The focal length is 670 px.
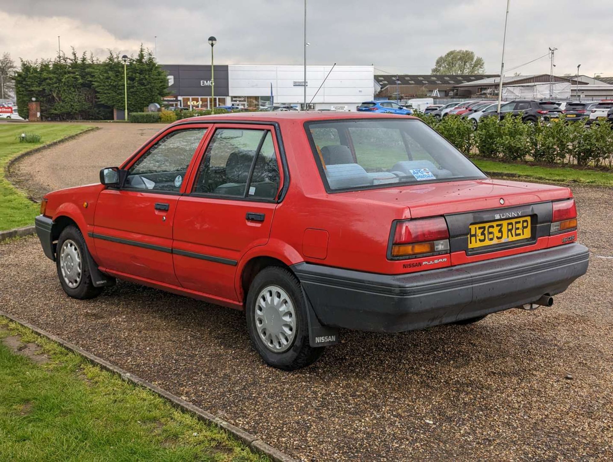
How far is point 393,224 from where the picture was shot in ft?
12.3

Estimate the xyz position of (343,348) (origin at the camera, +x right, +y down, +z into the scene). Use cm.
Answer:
(27, 86, 489)

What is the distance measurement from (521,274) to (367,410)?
4.19 feet

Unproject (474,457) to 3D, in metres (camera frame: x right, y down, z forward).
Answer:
(0.82, 1.11, 3.29)

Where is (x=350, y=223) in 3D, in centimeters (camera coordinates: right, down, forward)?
(26, -5, 391)

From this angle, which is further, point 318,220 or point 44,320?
point 44,320

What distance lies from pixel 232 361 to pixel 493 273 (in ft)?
6.20

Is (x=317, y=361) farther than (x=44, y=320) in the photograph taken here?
No

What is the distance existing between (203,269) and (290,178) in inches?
41.6

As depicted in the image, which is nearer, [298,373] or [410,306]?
[410,306]

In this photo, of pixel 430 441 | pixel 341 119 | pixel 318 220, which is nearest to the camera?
pixel 430 441

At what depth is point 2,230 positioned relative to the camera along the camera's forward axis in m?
9.73

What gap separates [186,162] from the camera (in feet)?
17.4

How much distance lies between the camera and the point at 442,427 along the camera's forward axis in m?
3.62

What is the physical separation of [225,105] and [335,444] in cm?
7710

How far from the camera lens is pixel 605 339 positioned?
505 centimetres

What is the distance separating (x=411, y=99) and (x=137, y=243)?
244 feet

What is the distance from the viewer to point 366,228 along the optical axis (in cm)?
384

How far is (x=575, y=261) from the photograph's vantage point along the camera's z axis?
453 centimetres

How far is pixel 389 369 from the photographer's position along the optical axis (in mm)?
4508

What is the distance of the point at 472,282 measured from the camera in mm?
3922

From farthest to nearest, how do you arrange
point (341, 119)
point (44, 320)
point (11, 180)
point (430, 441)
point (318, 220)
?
1. point (11, 180)
2. point (44, 320)
3. point (341, 119)
4. point (318, 220)
5. point (430, 441)

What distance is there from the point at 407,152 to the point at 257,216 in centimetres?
122
